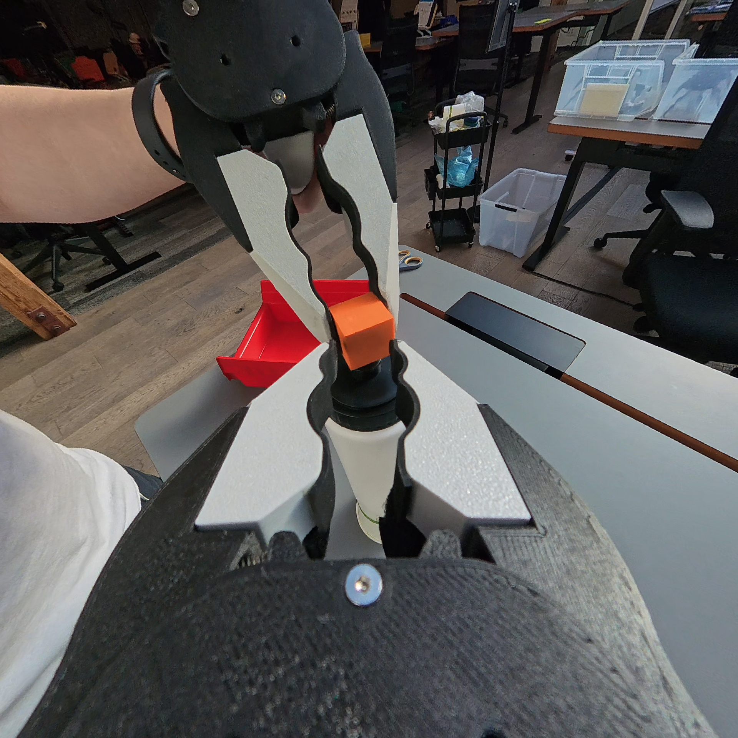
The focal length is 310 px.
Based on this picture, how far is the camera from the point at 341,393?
180 mm

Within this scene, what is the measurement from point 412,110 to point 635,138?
4355 mm

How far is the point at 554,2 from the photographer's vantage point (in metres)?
4.55

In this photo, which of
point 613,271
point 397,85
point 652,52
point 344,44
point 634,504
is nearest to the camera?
point 344,44

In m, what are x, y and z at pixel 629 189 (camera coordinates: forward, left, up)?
(2.431, -2.045, 1.408)

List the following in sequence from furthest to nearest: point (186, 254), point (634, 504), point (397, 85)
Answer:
point (397, 85) > point (186, 254) > point (634, 504)

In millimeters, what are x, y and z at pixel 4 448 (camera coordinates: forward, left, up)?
(242, 286, -62)

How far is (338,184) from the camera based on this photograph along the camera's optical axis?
5.74 inches

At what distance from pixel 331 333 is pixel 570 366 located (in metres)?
0.55

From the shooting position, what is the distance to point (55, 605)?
0.798ft

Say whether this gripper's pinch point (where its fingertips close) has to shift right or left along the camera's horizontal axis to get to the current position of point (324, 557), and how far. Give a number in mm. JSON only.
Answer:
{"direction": "left", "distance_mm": 57}

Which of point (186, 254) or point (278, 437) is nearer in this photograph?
point (278, 437)

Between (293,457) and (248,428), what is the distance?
18 mm

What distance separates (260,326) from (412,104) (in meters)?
5.61

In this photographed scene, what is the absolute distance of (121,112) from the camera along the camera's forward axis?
207 millimetres

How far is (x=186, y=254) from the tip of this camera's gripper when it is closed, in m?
2.92

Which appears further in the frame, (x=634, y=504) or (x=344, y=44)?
(x=634, y=504)

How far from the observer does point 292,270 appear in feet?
0.48

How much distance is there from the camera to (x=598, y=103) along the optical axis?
1299 mm

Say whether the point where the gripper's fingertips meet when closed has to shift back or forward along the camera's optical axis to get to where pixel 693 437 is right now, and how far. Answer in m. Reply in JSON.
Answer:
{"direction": "forward", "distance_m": 0.298}

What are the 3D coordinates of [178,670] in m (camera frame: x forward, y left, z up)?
(0.041, 0.026, -0.040)

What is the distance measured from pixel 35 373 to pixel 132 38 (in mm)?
5408

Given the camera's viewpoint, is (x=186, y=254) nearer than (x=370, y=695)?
No

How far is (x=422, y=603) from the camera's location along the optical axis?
0.05 metres

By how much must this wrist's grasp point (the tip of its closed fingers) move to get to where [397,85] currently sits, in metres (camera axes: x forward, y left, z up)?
(3.427, -0.328, 3.264)

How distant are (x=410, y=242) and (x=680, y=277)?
1574 millimetres

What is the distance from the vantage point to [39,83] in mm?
3757
